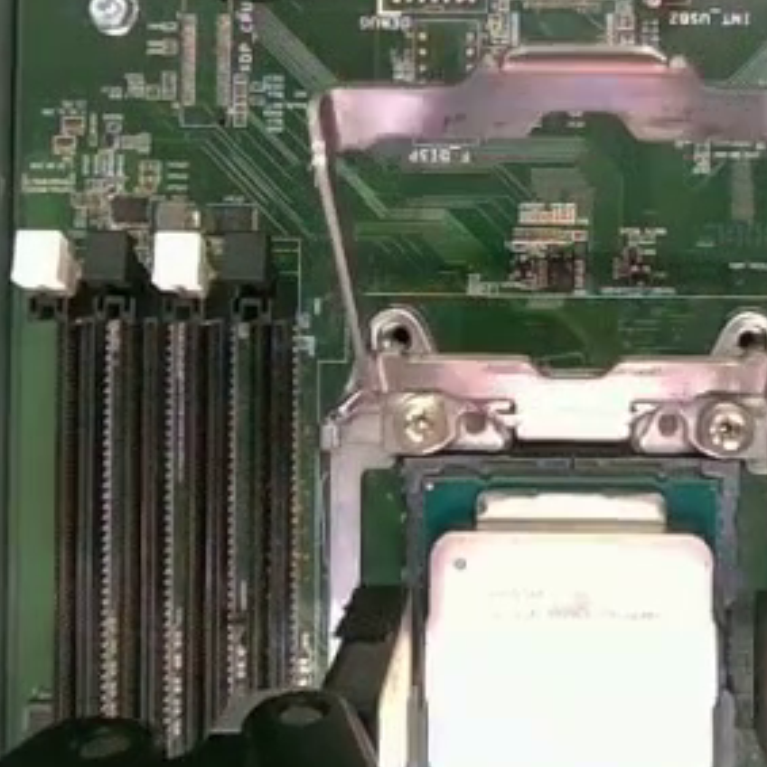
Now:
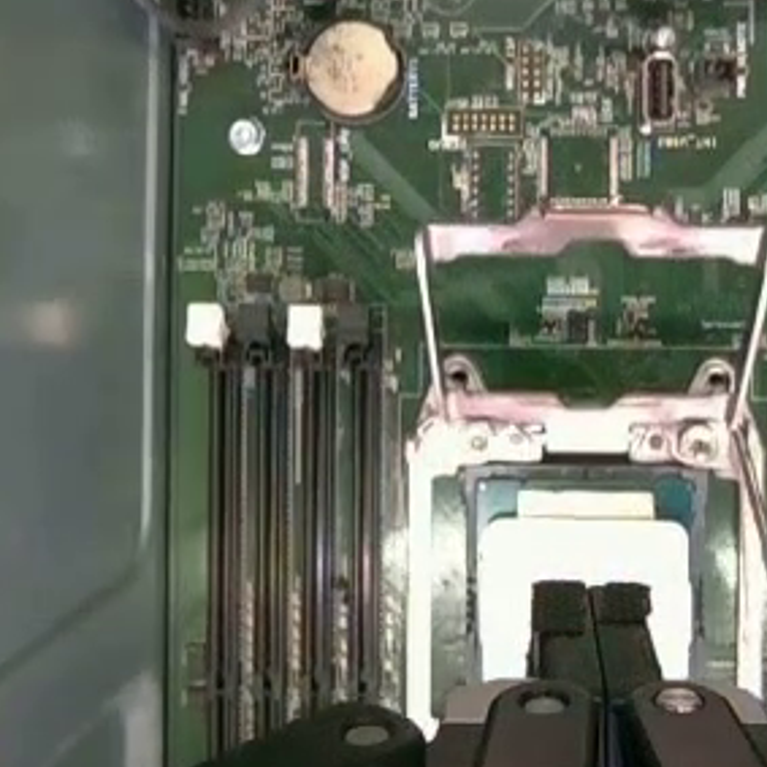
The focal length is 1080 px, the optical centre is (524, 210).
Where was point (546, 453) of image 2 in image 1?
[516, 441]
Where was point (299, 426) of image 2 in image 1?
[179, 403]
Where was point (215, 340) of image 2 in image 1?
[56, 281]
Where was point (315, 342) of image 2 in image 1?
[193, 283]
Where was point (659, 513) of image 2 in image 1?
[672, 523]
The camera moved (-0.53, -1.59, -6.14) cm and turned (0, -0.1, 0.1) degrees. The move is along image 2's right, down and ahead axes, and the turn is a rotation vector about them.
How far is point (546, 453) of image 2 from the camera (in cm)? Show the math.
Match in image 1: (516, 441)
Lens distortion: small
Corrected for the turn = (516, 441) rotated by (0, 0.1, -0.1) degrees = (518, 441)
Shift in x = 518 - 546 = -28 px
Pixels from centre = 518 - 524 = -6 px
Depth = (focal length * move right - pixels from centre * move ahead) / shift = (1080 * (-0.53) - (-6) * (-6.14)) / (-28) = (-572.4 - 36.84) / (-28) = -609.24 / (-28) = 21.8 cm
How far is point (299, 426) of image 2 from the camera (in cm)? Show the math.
Match in image 1: (179, 403)
Lens distortion: small
Corrected for the turn = (179, 403) rotated by (0, 0.1, -0.1) degrees = (181, 403)
Shift in x = 181 - 299 = -118 px
Pixels from centre = 181 - 524 = -343 px
Depth = (focal length * move right - pixels from centre * move ahead) / shift = (1080 * (-0.53) - (-343) * (-6.14)) / (-118) = (-572.4 - 2106.02) / (-118) = -2678.42 / (-118) = 22.7 cm
